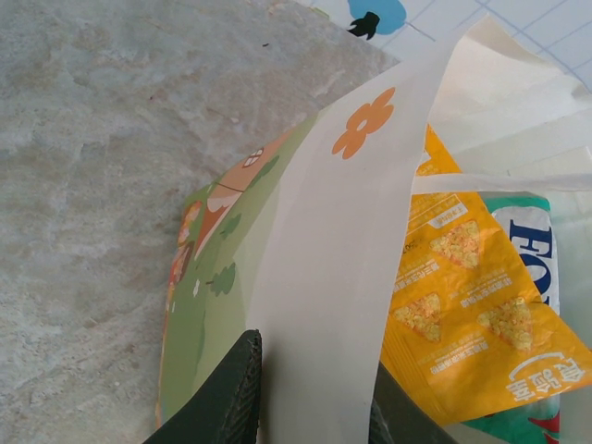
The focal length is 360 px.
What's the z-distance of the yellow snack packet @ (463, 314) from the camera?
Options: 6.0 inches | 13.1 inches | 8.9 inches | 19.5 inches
6.0 inches

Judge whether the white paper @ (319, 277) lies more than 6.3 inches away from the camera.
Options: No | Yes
No

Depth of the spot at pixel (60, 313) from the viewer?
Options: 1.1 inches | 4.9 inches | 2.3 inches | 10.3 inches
10.3 inches

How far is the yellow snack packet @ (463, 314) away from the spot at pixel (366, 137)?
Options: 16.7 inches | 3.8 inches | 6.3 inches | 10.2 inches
3.8 inches

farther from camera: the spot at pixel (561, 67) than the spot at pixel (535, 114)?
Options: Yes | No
Yes

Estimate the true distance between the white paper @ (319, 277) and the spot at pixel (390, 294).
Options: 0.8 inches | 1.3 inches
0.8 inches

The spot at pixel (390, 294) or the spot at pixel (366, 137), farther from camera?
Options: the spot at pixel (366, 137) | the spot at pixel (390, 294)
the spot at pixel (366, 137)

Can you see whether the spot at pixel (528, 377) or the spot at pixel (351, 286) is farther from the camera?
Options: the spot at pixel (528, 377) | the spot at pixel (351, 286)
the spot at pixel (528, 377)

